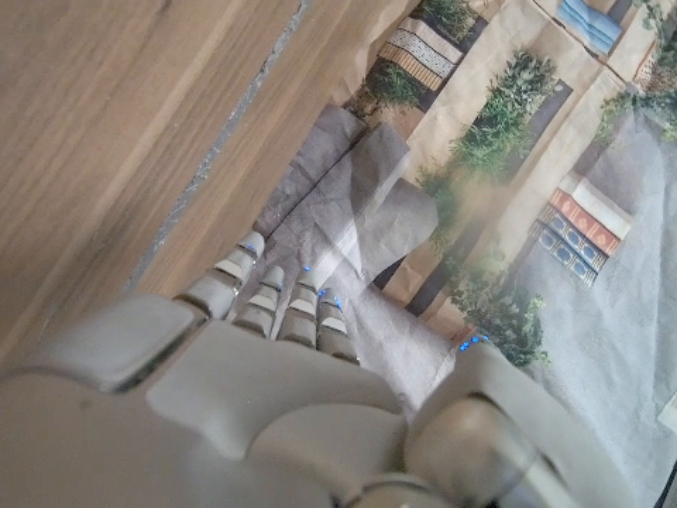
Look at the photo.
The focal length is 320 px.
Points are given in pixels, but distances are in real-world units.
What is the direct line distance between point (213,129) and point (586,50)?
66.8 cm or so.

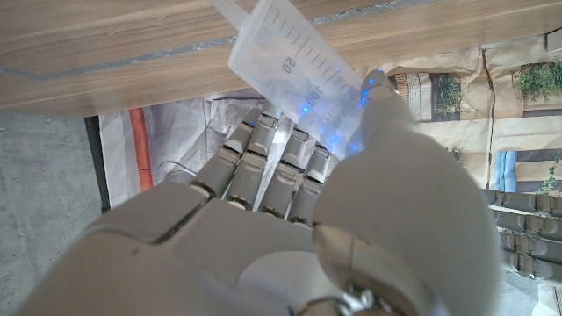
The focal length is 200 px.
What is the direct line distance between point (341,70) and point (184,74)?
37.2 cm or so.

